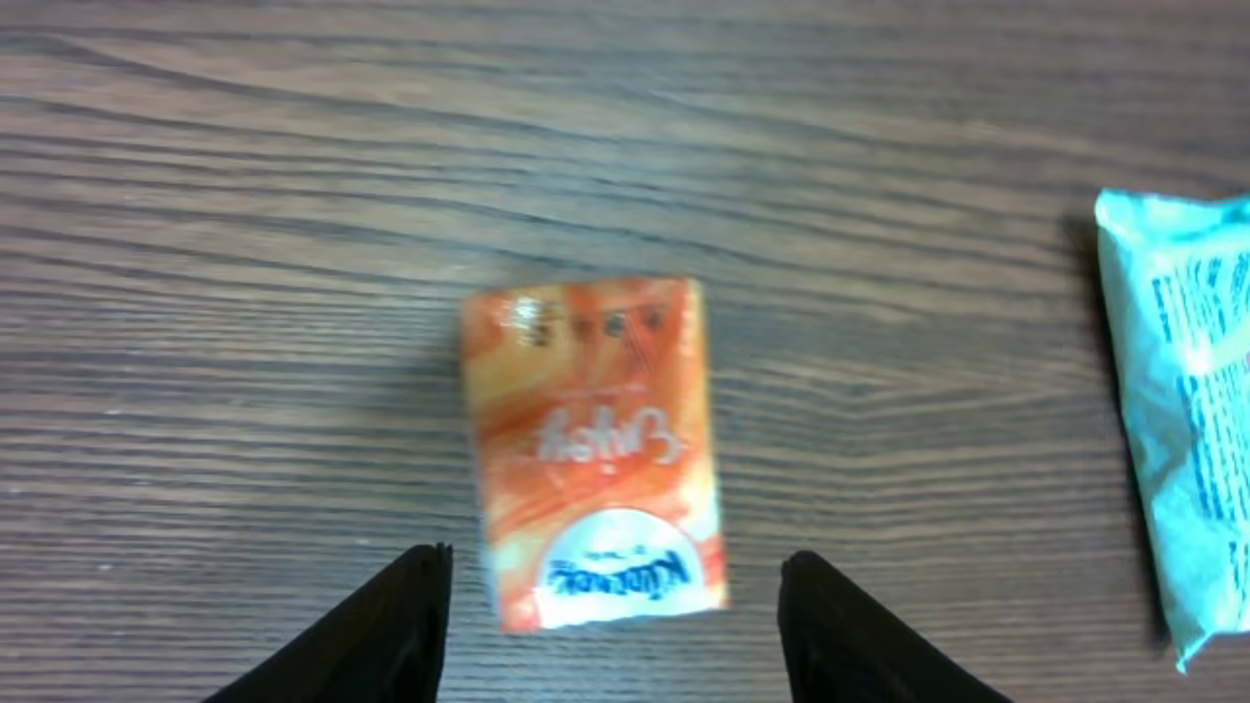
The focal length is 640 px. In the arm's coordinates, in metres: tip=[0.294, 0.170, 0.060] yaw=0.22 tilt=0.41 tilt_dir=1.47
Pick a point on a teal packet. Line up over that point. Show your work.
Teal packet: at (1174, 243)
Spot straight below the gripper: (593, 505)
Error right in the image ~ 0.144 m
Error up in the image ~ 0.060 m
Image right, in the arm's axes = (cos(yaw), sin(yaw)) = (cos(0.22), sin(0.22)) = (0.976, 0.218)
Image up, in the arm's axes = (-sin(yaw), cos(yaw)) = (-0.218, 0.976)
Move = error right * image right + error up * image up = 0.144 * (0.976, 0.218) + 0.060 * (-0.218, 0.976) = (0.127, 0.090) m
Goal = tip + move = (0.294, 0.170) + (0.127, 0.090) = (0.421, 0.260) m
Distance to move = sqrt(0.127**2 + 0.090**2) = 0.156 m
Lined up before moving (within 0.02 m)? 0.156 >= 0.02, so no
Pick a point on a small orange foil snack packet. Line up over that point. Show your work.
Small orange foil snack packet: at (583, 352)
Spot straight below the gripper: (593, 505)
Error right in the image ~ -0.002 m
Error up in the image ~ 0.032 m
Image right, in the arm's axes = (cos(yaw), sin(yaw)) = (cos(0.22), sin(0.22)) = (0.976, 0.218)
Image up, in the arm's axes = (-sin(yaw), cos(yaw)) = (-0.218, 0.976)
Move = error right * image right + error up * image up = -0.002 * (0.976, 0.218) + 0.032 * (-0.218, 0.976) = (-0.009, 0.031) m
Goal = tip + move = (0.294, 0.170) + (-0.009, 0.031) = (0.285, 0.201) m
Distance to move = sqrt((-0.009)**2 + 0.031**2) = 0.032 m
Lined up before moving (within 0.02 m)? 0.032 >= 0.02, so no
